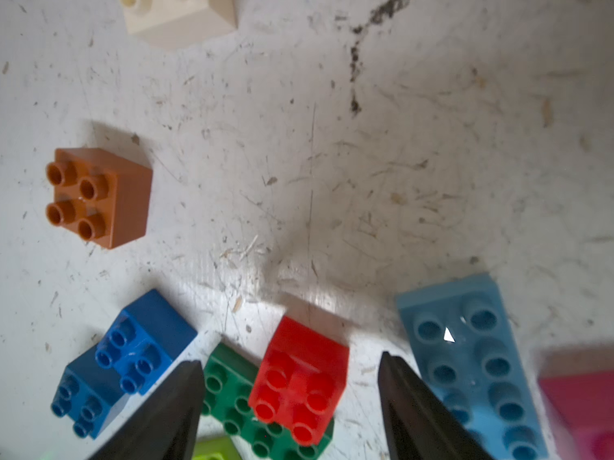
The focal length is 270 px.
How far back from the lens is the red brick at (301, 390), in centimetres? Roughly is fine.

Roughly 11 cm.

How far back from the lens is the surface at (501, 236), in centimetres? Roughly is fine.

Roughly 10 cm.

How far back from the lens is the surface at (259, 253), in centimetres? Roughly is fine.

Roughly 12 cm.

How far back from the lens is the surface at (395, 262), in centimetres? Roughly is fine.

Roughly 11 cm.

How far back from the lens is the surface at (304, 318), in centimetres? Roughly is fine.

Roughly 12 cm.

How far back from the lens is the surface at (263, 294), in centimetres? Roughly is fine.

Roughly 12 cm.

